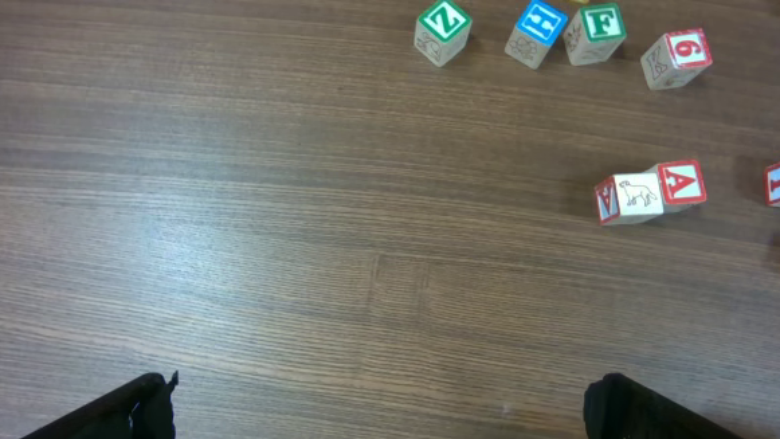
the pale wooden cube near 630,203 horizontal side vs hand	right
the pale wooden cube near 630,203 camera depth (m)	0.289
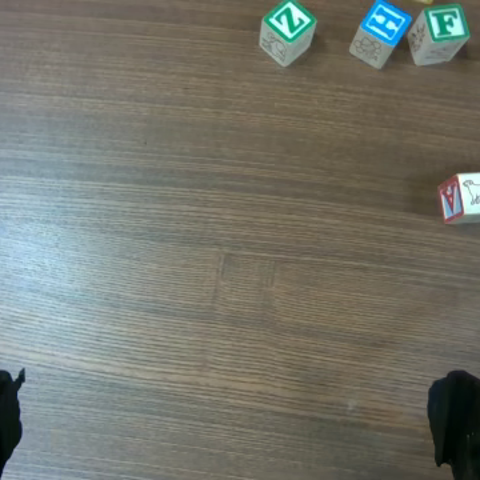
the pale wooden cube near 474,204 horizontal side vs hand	right
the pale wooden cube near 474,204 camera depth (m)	0.289
